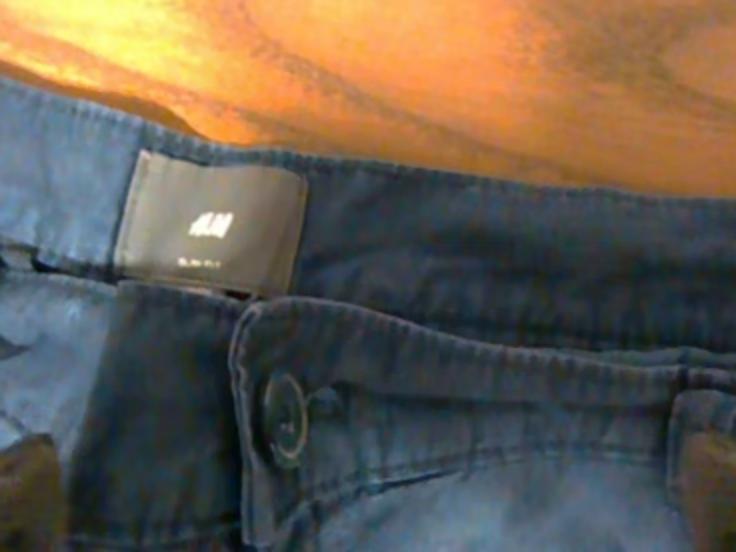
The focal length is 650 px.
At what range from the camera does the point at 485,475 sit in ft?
0.453

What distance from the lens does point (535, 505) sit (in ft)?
0.460

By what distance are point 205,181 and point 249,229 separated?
16mm

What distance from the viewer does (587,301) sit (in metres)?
0.153

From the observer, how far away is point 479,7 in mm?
166

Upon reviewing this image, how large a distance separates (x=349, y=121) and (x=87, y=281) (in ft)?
0.240

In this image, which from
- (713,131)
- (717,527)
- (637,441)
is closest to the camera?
(717,527)

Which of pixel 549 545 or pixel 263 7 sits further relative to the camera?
pixel 263 7

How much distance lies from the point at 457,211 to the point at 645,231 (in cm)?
4.5

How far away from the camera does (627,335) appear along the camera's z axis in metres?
0.152

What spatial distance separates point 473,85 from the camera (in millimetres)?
164

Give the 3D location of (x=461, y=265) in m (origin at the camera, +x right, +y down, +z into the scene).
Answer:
(0.022, -0.003, 0.154)

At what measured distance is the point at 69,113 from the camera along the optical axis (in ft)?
0.511

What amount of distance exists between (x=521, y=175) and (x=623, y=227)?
2.7cm

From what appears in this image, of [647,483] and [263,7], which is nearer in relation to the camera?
[647,483]

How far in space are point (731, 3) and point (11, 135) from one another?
0.612ft

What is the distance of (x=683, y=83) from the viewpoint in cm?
16.4

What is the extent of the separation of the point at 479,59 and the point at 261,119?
58 millimetres

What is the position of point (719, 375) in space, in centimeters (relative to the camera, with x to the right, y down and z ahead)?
(7.0, 2.0, 13.0)

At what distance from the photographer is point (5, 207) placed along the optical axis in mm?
154

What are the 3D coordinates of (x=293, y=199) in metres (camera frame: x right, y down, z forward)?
(-0.018, -0.018, 0.152)

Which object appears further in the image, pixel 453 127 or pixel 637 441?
pixel 453 127

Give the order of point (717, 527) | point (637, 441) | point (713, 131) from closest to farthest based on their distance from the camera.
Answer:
point (717, 527) < point (637, 441) < point (713, 131)
